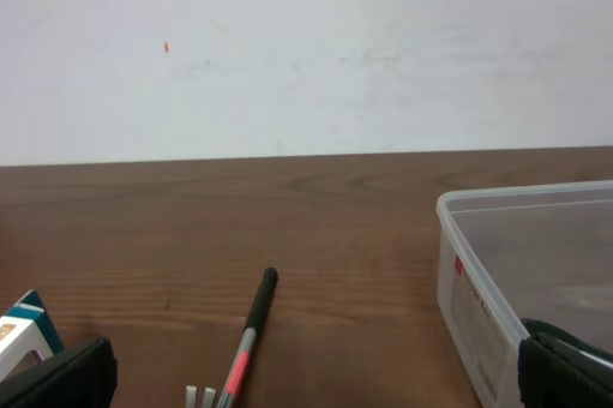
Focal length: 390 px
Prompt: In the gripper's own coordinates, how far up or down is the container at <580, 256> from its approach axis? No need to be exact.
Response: down 5 inches

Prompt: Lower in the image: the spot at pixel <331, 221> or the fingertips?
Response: the fingertips

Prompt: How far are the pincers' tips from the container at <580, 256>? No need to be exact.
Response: 14 inches

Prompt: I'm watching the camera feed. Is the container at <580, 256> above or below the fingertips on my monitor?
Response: above

